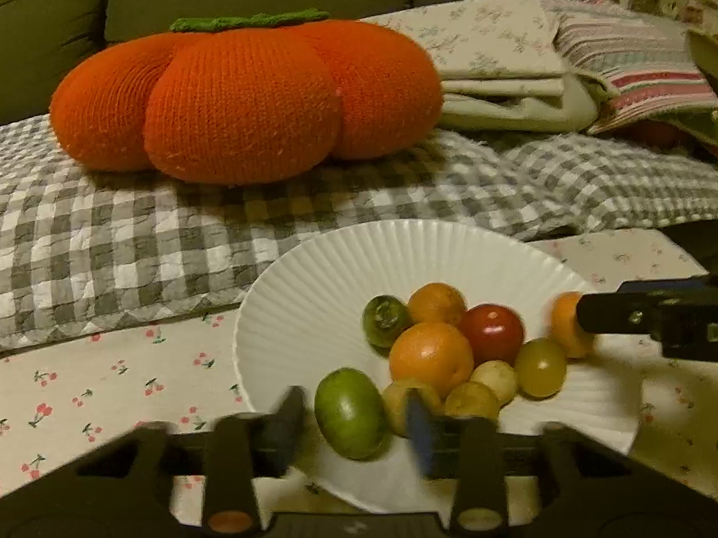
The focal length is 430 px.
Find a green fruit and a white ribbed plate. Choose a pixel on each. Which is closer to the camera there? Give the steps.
Green fruit: at (350, 421), depth ≈ 14.4 cm
White ribbed plate: at (337, 268), depth ≈ 26.1 cm
Depths: 14.4 < 26.1
Closer: green fruit
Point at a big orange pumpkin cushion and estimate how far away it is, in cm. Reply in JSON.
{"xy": [246, 97], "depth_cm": 22.7}
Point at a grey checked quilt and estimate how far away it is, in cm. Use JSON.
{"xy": [75, 233], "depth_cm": 23.8}
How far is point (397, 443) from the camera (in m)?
0.179
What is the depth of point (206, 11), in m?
0.578
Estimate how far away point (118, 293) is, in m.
0.236
